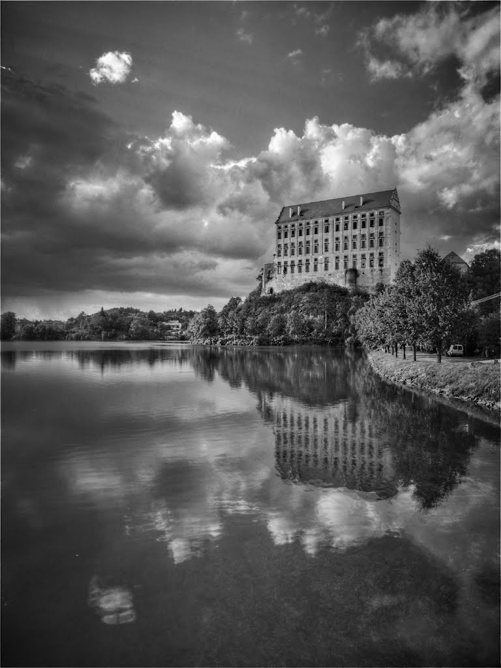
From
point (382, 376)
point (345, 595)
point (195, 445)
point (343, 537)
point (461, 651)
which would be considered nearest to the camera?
point (461, 651)

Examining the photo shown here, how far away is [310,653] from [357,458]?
8506 mm

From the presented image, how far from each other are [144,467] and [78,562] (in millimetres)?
5045

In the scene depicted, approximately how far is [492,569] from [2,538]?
30.5 feet

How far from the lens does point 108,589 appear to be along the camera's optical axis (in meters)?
6.66

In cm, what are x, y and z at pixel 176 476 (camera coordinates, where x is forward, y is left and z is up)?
(1167, 210, -404)

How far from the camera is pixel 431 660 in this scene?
5.25 meters

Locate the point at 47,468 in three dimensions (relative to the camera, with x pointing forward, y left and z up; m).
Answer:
(12.62, 6.21, -4.11)

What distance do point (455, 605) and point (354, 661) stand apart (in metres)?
2.09

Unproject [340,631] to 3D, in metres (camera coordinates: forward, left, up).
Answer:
(5.69, -1.24, -4.11)

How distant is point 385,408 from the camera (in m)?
22.5

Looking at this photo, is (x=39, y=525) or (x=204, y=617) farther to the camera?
(x=39, y=525)

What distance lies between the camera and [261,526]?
341 inches

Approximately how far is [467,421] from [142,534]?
53.7 ft

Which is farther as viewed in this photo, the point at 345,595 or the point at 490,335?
the point at 490,335

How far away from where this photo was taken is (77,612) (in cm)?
613

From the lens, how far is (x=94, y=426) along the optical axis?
59.9ft

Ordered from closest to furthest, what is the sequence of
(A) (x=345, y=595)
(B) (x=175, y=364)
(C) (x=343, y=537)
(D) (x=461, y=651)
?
(D) (x=461, y=651), (A) (x=345, y=595), (C) (x=343, y=537), (B) (x=175, y=364)

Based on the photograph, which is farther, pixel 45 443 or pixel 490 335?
pixel 490 335

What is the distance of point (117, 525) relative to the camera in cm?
876

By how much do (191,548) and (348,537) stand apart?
3.12 metres

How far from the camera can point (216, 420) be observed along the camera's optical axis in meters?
19.3

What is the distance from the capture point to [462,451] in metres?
14.5
